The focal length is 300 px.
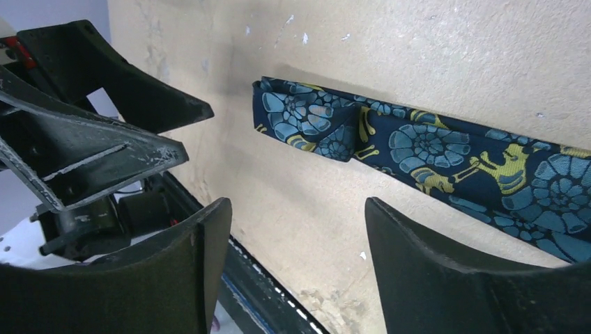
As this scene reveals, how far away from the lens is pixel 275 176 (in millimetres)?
278

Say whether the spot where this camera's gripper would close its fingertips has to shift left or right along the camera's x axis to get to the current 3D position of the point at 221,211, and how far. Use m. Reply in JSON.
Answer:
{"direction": "left", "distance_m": 0.032}

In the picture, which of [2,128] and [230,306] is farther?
[230,306]

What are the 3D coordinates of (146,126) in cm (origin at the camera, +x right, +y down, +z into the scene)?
(-13.5, -4.0, 26.4)

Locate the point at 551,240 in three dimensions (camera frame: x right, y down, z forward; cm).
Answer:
(11.1, 3.0, 13.3)

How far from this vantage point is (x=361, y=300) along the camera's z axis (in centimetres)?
23.5

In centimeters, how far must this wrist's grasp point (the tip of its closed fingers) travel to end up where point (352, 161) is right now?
7.7

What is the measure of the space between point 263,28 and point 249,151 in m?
0.112

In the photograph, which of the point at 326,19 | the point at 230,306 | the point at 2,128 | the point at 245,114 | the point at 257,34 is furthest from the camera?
the point at 230,306

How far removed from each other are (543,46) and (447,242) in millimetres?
104

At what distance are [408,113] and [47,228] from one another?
41.5cm

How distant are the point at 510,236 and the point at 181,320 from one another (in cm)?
15.6

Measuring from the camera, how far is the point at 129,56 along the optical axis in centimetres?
48.4

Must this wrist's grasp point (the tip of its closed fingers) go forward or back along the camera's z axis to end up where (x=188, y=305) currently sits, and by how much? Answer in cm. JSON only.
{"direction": "back", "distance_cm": 5.8}

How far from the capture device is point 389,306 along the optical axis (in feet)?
0.354

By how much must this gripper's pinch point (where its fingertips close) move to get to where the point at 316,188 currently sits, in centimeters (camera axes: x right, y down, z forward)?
(1.4, -0.2, 9.5)

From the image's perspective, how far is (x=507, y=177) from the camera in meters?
0.136

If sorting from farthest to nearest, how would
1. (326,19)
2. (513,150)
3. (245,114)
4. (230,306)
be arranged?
(230,306), (245,114), (326,19), (513,150)

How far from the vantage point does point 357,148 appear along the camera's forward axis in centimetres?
19.7

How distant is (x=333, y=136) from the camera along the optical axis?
0.602 ft

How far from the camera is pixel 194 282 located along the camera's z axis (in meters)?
0.097

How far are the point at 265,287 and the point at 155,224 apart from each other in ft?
0.675

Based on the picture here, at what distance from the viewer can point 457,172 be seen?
0.499ft

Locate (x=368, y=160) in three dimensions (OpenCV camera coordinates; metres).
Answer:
(0.042, -0.007, 0.191)

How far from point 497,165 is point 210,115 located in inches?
8.43

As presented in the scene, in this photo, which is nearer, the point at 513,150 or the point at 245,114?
the point at 513,150
